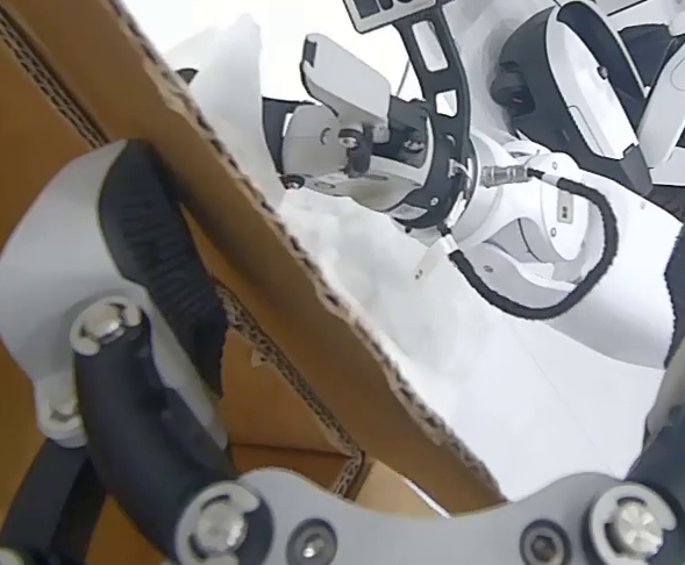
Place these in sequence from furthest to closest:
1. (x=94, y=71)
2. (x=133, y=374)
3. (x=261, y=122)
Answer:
(x=261, y=122) → (x=94, y=71) → (x=133, y=374)

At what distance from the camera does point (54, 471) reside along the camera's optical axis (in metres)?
0.092

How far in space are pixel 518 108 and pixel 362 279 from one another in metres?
1.487

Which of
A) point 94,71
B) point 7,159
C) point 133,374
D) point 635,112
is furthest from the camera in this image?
point 635,112

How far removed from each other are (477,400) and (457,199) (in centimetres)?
129.5

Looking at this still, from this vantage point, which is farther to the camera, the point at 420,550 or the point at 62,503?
the point at 62,503

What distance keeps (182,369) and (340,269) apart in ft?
1.190

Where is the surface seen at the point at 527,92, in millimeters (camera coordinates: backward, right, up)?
(-1662, 592, 602)

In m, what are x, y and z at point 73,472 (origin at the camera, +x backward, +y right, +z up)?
(-0.091, -0.038, -0.026)

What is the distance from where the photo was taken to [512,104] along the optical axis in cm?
172.3

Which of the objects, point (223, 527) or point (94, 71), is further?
point (94, 71)

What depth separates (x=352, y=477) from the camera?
221 mm

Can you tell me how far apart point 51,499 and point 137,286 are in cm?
3.1

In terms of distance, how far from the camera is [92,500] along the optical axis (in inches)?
3.69

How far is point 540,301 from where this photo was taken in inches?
14.50

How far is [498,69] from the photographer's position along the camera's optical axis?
174.9 cm

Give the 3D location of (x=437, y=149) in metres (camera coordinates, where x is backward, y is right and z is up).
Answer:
(-0.297, 0.052, 0.072)

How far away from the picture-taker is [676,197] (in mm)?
2442

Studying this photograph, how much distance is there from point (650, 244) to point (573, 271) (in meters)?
0.054

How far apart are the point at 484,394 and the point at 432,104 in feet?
4.351

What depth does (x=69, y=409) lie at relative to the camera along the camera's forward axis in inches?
3.60

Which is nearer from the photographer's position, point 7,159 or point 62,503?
point 62,503

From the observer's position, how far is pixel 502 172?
31.7 cm
